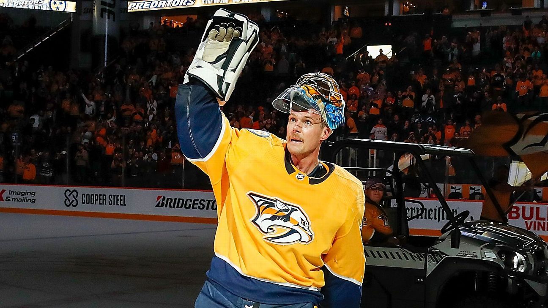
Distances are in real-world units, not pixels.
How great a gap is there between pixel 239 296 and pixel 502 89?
15.5 meters

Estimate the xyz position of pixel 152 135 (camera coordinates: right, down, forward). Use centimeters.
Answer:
(-303, -45, 1838)

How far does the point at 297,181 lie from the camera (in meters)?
2.46

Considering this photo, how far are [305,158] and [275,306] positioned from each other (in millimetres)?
503

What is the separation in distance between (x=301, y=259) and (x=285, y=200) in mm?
201

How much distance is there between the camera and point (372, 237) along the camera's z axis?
5.69 m

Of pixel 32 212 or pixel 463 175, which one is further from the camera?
pixel 32 212

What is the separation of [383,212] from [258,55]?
1693 centimetres

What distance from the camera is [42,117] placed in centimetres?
2098

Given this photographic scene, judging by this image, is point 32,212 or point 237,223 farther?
point 32,212

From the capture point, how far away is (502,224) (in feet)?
19.0

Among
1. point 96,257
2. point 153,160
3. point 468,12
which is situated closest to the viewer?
point 96,257

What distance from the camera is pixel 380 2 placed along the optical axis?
100 feet

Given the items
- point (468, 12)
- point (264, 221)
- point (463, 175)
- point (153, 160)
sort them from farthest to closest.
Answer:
point (468, 12) > point (153, 160) > point (463, 175) > point (264, 221)

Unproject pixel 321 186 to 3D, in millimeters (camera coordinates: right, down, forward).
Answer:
(161, 110, 2492)

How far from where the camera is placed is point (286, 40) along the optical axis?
72.8ft

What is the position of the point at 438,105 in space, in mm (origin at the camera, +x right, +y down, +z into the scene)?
(3829, -1123, 17266)

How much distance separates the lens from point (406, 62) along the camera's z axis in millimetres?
19688

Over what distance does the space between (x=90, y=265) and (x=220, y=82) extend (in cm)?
756

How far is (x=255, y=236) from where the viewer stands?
2445 millimetres

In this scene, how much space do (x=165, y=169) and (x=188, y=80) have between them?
552 inches

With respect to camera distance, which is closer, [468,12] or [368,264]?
[368,264]

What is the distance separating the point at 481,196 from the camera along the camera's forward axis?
13141mm
